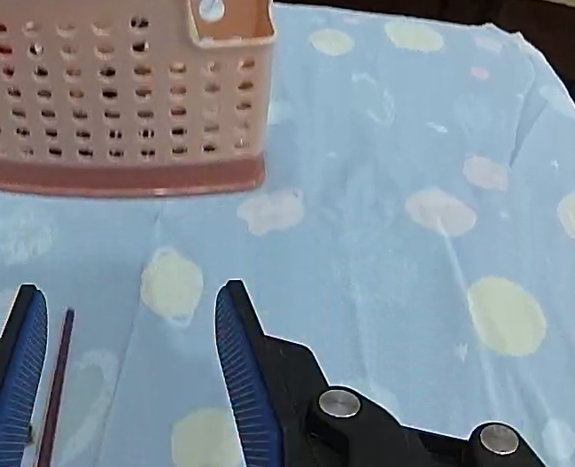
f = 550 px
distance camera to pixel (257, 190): 352 millimeters
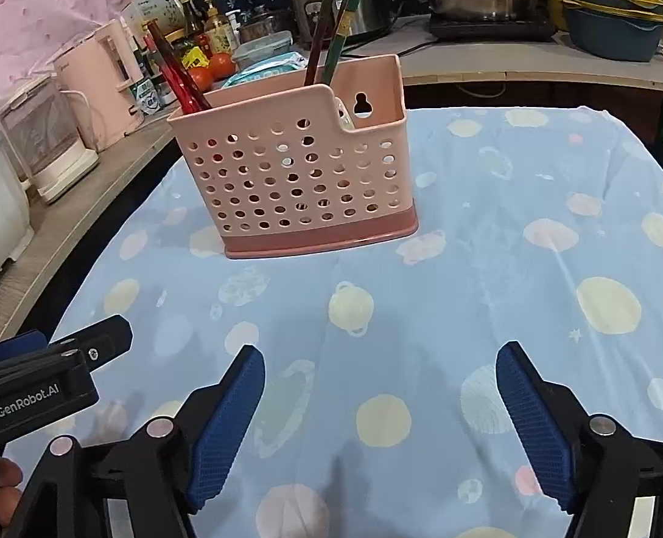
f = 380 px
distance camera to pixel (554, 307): 231 millimeters
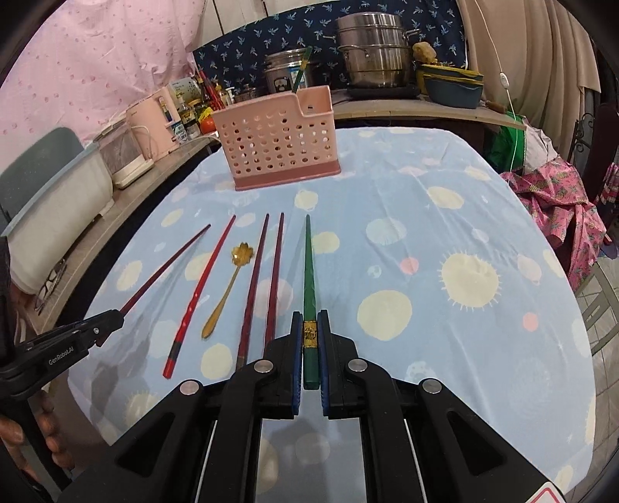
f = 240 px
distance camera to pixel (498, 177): 304 millimeters
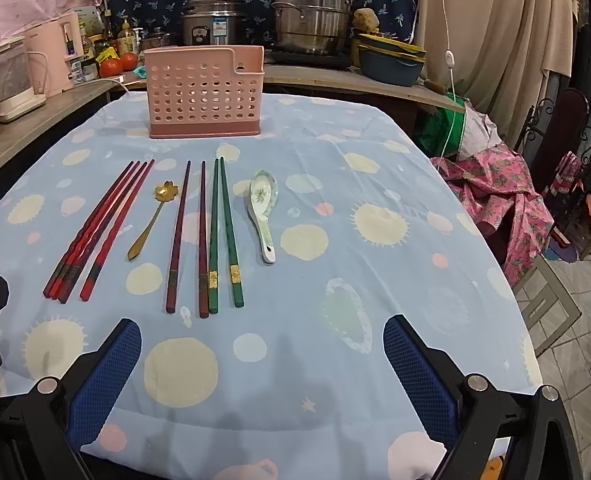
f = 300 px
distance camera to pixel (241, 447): 150 millimeters
